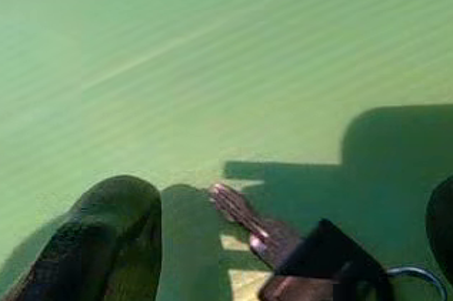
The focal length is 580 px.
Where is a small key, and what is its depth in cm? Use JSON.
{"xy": [323, 268], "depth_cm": 10.8}
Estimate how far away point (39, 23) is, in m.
0.146
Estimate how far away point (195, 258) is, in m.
0.118
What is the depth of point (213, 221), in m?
0.120
